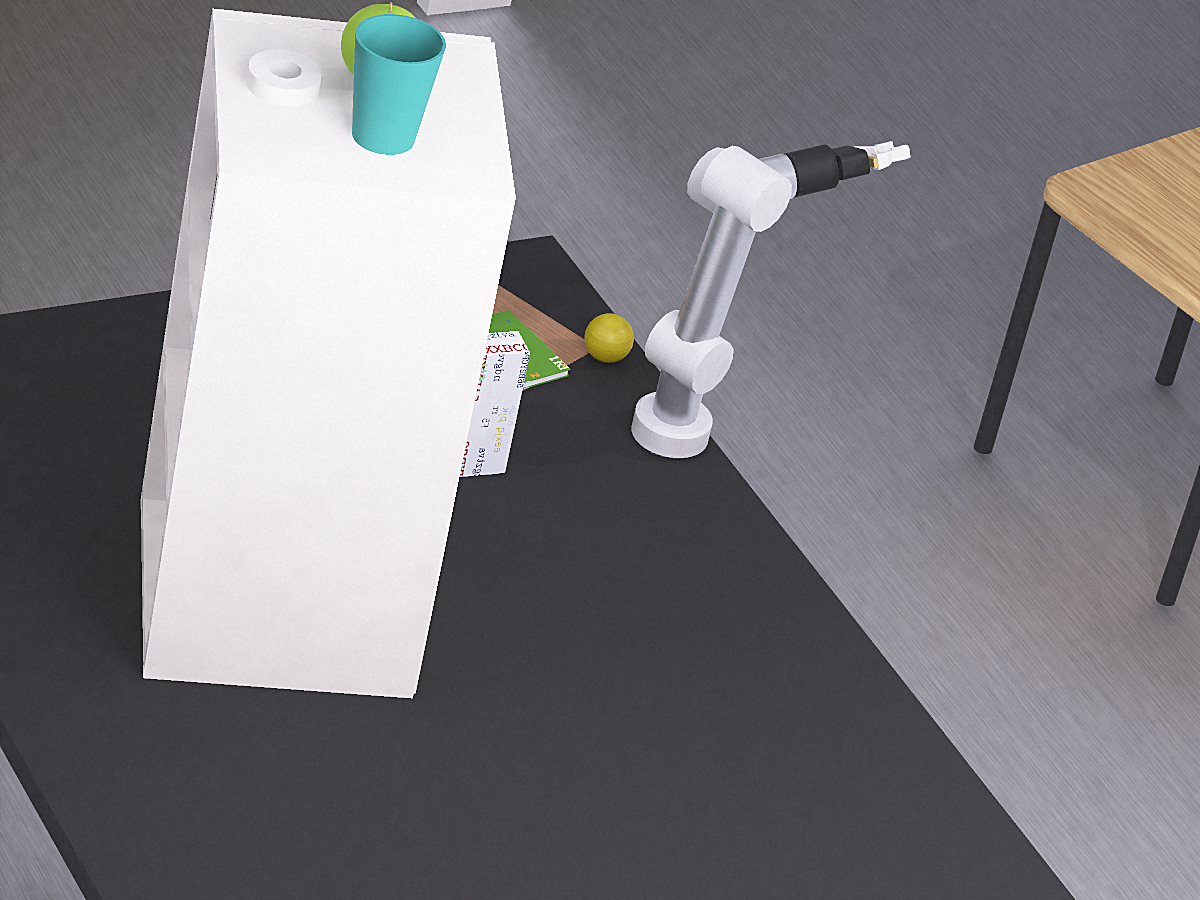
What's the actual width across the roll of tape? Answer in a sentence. The roll of tape is roughly 0.07 m across.
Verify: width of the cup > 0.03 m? Yes.
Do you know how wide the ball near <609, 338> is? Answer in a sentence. A grasp on the ball near <609, 338> requires a jaw opening of about 0.05 m.
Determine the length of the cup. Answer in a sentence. The longest side of the cup is approximately 0.13 m.
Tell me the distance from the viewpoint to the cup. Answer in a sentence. In camera coordinates, the cup has a depth of 4.02 m.
